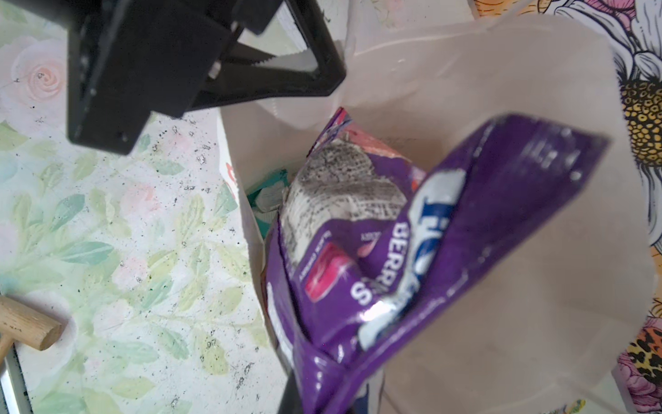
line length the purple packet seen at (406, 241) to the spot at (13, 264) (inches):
17.6
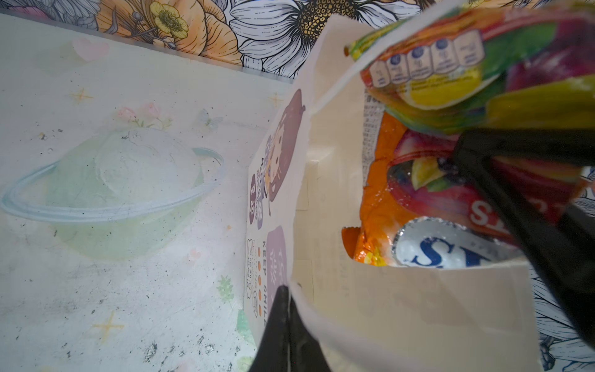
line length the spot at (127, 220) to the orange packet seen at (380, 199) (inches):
13.4
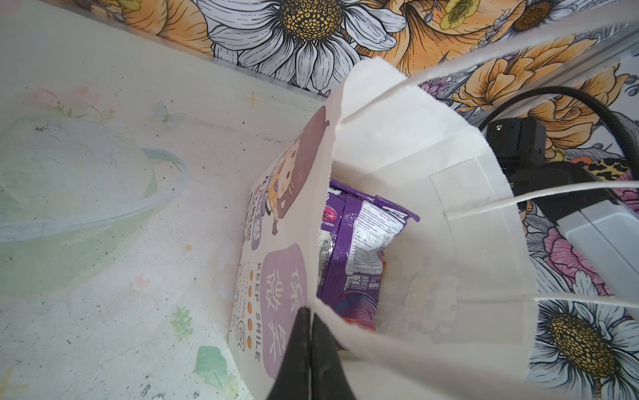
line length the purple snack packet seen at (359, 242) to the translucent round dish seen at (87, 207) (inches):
12.4
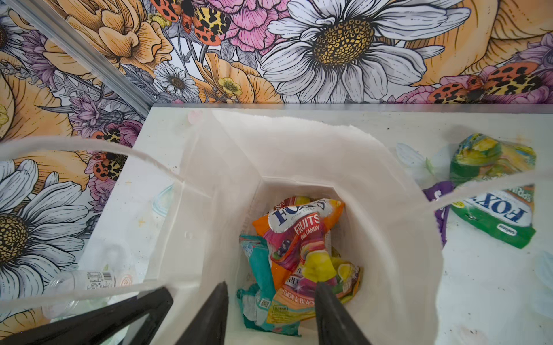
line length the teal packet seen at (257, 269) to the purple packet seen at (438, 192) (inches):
11.6
